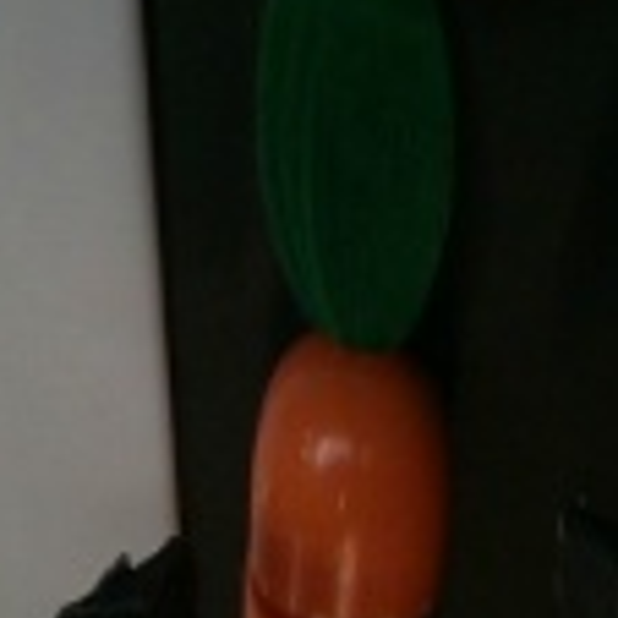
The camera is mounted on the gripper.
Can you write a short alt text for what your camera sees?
A blurry close-up of a shiny orange object with a green oval piece at its top, against a dark background.
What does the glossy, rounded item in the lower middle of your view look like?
It looks like a toy carrot, most likely made of plastic.
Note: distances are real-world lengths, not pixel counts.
Give an estimate of the distance between the spot at column 57, row 84 and the spot at column 374, row 538. Round it.
A string stretched from the spot at column 57, row 84 to the spot at column 374, row 538 would measure 9 centimetres.
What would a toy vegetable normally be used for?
Pretend play, such as play cooking
Using depth, how far is the carrot near column 347, row 598 from the spot at column 440, row 374? Round it.
Measured point to point, the carrot near column 347, row 598 and the spot at column 440, row 374 are 4 centimetres apart.
The carrot near column 347, row 598 is how far from the camera? Round it.
Looking through the camera, the carrot near column 347, row 598 is about 15 centimetres away.
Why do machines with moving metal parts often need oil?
Oil reduces friction between the parts, so they wear less and run cooler.
